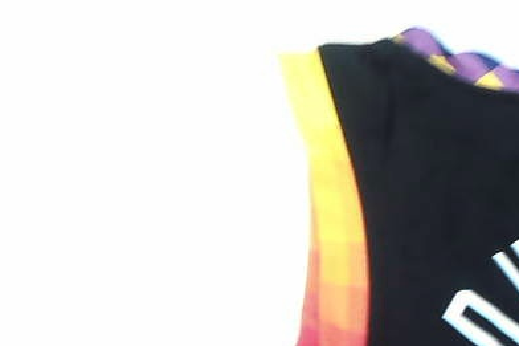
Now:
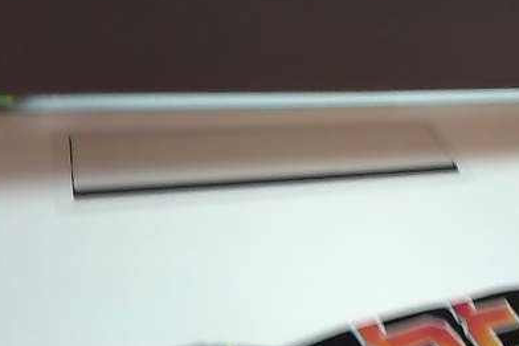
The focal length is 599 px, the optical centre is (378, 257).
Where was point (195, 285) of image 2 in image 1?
[167, 68]
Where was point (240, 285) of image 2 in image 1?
[244, 84]
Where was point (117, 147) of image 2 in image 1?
out of view
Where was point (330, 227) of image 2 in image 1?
[405, 15]
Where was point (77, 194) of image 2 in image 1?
out of view
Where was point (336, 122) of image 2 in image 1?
out of view
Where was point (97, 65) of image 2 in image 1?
out of view
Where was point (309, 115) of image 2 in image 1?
out of view
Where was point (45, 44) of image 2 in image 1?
out of view
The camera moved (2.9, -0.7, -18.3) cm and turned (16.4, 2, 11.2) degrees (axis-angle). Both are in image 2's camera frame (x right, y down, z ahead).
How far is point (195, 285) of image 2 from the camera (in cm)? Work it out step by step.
In image 1: (167, 68)
Lens distortion: small
Corrected for the turn = (167, 68) rotated by (-16.4, -2, -11.2) degrees = (136, 288)
Disparity in x = 136 - 195 = -59 px
Pixels from centre = 136 - 378 = -242 px
Depth = (focal length * move right - pixels from centre * move ahead) / disparity = (599 * 2.9 - (-242) * (-18.3)) / (-59) = (1737.1 - 4428.6) / (-59) = -2691.5 / (-59) = 45.6 cm
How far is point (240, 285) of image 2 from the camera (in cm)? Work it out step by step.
In image 1: (244, 84)
Lens distortion: small
Corrected for the turn = (244, 84) rotated by (-16.4, -2, -11.2) degrees = (213, 289)
Disparity in x = 213 - 240 = -27 px
Pixels from centre = 213 - 378 = -165 px
Depth = (focal length * move right - pixels from centre * move ahead) / disparity = (599 * 2.9 - (-165) * (-18.3)) / (-27) = (1737.1 - 3019.5) / (-27) = -1282.4 / (-27) = 47.5 cm
